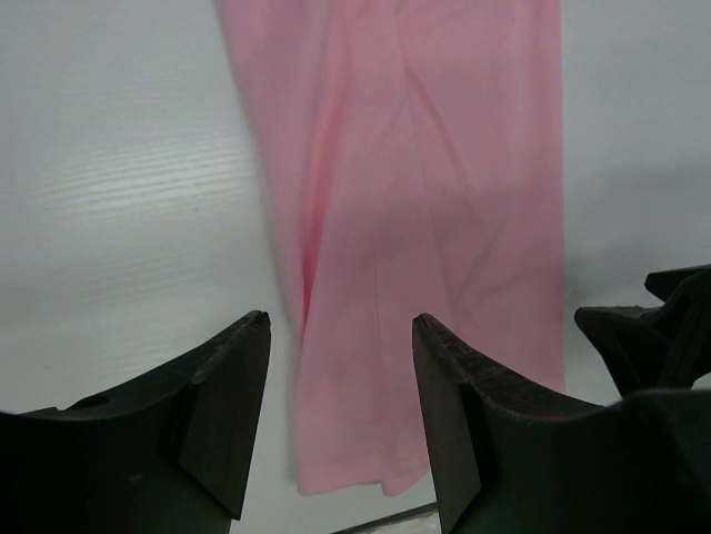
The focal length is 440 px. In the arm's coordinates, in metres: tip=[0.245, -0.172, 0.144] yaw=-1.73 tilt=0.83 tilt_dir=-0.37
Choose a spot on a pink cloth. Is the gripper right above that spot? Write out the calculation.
Pink cloth: pixel (406, 116)
Going straight down, the gripper lands at: (304, 283)
Gap right in the image ≈ 0.064 m
Gap up in the image ≈ 0.104 m
Image right, in the arm's axes = (cos(yaw), sin(yaw)) = (cos(-1.73), sin(-1.73)) = (-0.159, -0.987)
Image up, in the arm's axes = (-sin(yaw), cos(yaw)) = (0.987, -0.159)
Move = gap right × image right + gap up × image up = 0.064 × (-0.159, -0.987) + 0.104 × (0.987, -0.159) = (0.092, -0.080) m
Goal = tip + move = (0.245, -0.172) + (0.092, -0.080) = (0.337, -0.252) m
Distance to move = √(0.092² + (-0.080)²) = 0.122 m
Lined up (within 0.02 m)? 0.122 ≥ 0.02, so no
